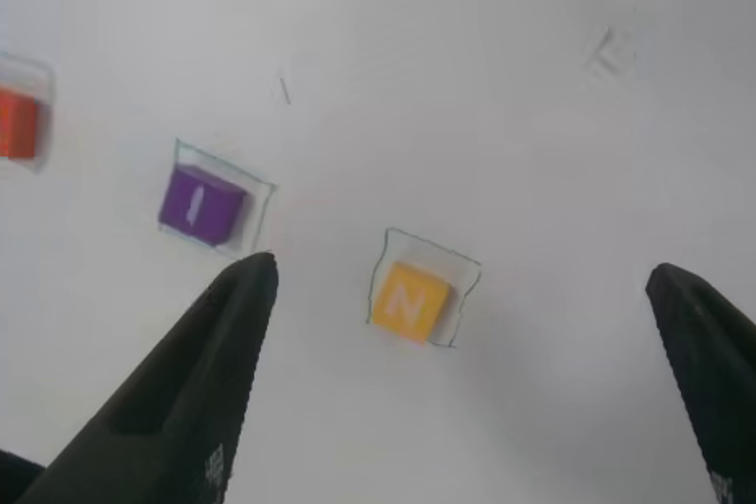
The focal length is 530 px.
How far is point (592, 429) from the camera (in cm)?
27.8
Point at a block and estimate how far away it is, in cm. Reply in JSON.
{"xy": [413, 296], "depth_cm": 25.0}
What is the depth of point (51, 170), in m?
0.261
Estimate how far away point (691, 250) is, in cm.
25.5
